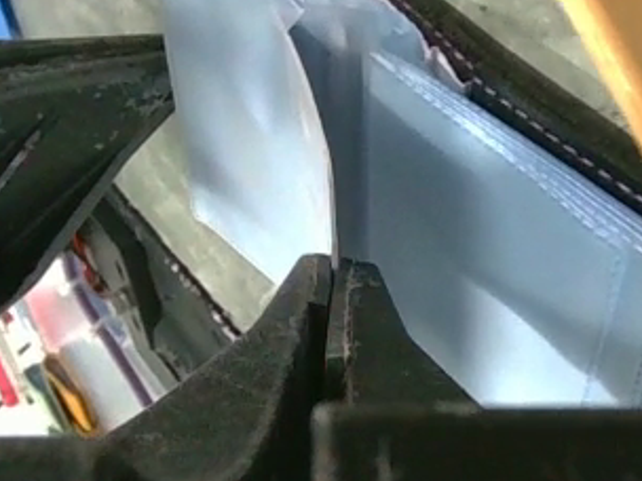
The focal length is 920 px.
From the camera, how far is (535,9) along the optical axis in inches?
4.86

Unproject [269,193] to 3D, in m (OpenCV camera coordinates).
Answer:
(-0.011, -0.011, 0.202)

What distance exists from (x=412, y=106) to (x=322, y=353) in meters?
0.054

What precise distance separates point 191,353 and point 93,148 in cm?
17.5

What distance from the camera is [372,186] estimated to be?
16.7 centimetres

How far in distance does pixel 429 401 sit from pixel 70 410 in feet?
2.601

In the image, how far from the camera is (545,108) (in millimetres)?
124

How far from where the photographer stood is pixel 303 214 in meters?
0.192

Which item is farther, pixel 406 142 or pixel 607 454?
pixel 406 142

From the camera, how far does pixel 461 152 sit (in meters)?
0.139

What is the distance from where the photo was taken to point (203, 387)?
3.69 inches

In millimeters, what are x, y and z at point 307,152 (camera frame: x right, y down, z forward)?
(-2, -17, 179)

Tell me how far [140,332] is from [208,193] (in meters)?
0.213

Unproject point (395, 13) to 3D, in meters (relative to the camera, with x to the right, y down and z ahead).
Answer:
(0.012, -0.036, 0.143)

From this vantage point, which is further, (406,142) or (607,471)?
(406,142)

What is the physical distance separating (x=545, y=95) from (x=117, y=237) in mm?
286

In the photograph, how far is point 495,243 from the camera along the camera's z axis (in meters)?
0.142

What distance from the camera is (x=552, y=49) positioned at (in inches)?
4.88

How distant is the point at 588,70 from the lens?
120mm
